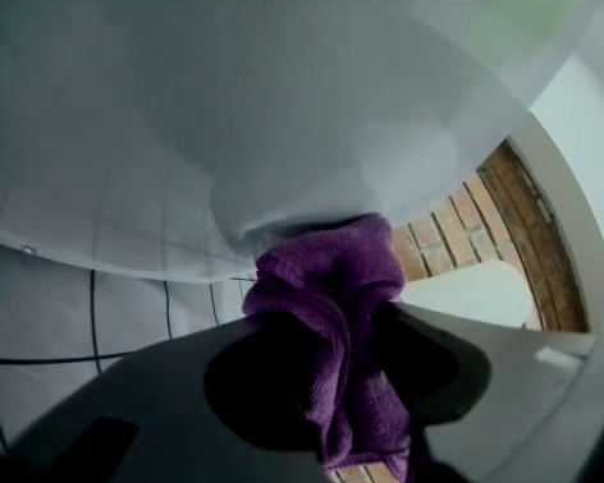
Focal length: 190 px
What's the distance between the purple cloth at pixel (335, 362) and the surface at (370, 376)? Reply in plain English.
=> Estimated: 21 millimetres.
Answer this for the image: the surface at (417, 256) closer to the camera than the surface at (370, 376)?
=> No
If I'm looking through this camera, how far away is the purple cloth at pixel (335, 362)? Reply in plain English.
=> I'd say 86 millimetres.
Check if the surface at (375, 366) is closer to camera than the surface at (224, 291).
=> Yes
From the camera, how far is the surface at (280, 297)? Reply in plain English.
=> Around 88 millimetres.
